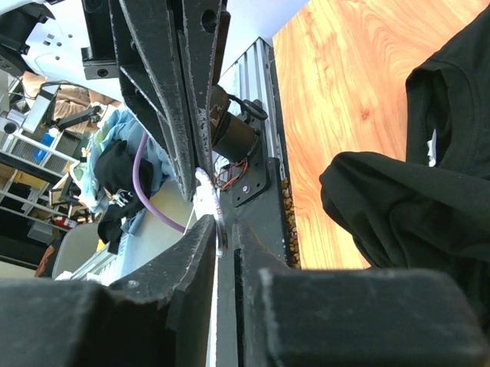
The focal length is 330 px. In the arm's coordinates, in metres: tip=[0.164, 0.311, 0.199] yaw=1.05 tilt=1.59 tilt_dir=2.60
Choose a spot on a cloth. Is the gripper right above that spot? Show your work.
Cloth: pixel (446, 217)
Going straight down, the gripper lands at: (223, 221)
Gap right in the image ~ 0.060 m
Gap up in the image ~ 0.038 m
Image right, in the arm's axes = (cos(yaw), sin(yaw)) = (cos(1.05), sin(1.05)) = (0.498, 0.867)
Image up, in the arm's axes = (-sin(yaw), cos(yaw)) = (-0.867, 0.498)
Move = gap right * image right + gap up * image up = 0.060 * (0.498, 0.867) + 0.038 * (-0.867, 0.498) = (-0.003, 0.071) m
New position = tip + move = (0.164, 0.311) + (-0.003, 0.071) = (0.161, 0.382) m
Distance to move = sqrt((-0.003)**2 + 0.071**2) = 0.071 m
Lined up (within 0.02 m)? 0.071 >= 0.02, so no
